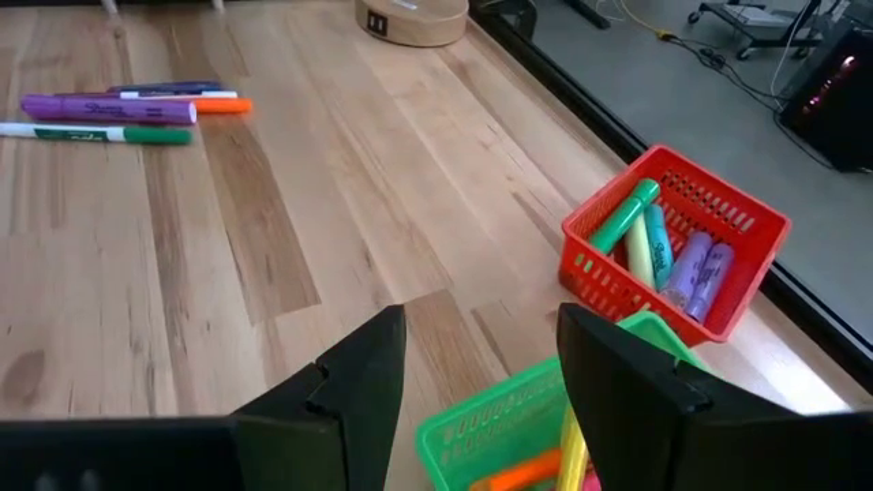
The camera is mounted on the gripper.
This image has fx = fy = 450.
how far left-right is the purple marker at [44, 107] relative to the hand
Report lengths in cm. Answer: Around 32.2cm left.
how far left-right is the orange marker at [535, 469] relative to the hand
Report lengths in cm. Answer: Around 3.5cm right.
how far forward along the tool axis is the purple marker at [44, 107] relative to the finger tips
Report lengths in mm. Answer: The purple marker at [44, 107] is 262mm ahead.
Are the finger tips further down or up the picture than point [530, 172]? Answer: The finger tips are further down in the picture.
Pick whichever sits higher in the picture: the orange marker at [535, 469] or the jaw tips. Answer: In the picture, the jaw tips appear higher than the orange marker at [535, 469].
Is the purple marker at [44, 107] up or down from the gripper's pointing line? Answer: It's up.
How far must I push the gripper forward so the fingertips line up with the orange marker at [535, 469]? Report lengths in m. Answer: It's 0.070m.
